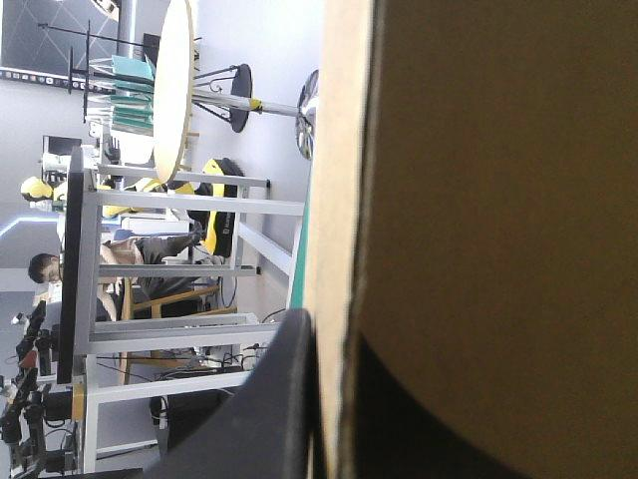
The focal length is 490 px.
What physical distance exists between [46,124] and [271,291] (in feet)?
7.656

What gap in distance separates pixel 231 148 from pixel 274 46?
806 millimetres

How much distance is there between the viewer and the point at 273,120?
2.347 m

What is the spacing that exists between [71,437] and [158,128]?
1.314 m

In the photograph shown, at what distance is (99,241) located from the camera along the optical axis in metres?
1.605

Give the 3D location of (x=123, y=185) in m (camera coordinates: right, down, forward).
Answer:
(-1.125, -0.173, 2.904)

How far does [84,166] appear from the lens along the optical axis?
1552mm

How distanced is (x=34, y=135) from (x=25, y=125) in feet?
0.279

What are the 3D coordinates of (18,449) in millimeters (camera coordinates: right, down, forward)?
(-990, 785, 1659)

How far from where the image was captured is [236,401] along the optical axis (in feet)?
0.255

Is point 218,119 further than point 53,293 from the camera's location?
Yes

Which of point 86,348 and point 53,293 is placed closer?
point 86,348

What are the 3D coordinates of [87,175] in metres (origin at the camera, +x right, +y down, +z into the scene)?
(-0.686, -0.119, 1.496)

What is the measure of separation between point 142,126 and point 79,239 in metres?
1.343

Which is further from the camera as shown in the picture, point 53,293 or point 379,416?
point 53,293

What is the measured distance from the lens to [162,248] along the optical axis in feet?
9.834

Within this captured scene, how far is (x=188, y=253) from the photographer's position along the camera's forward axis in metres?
3.106

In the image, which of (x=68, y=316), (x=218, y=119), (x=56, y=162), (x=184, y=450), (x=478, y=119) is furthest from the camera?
(x=218, y=119)

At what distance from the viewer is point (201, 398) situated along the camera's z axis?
1.935m

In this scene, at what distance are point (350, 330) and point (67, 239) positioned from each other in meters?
1.575

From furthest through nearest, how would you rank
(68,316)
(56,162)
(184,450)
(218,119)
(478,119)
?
1. (218,119)
2. (56,162)
3. (68,316)
4. (478,119)
5. (184,450)

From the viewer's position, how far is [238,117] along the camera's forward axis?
9.265 ft

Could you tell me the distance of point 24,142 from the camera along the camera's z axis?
3.528 metres
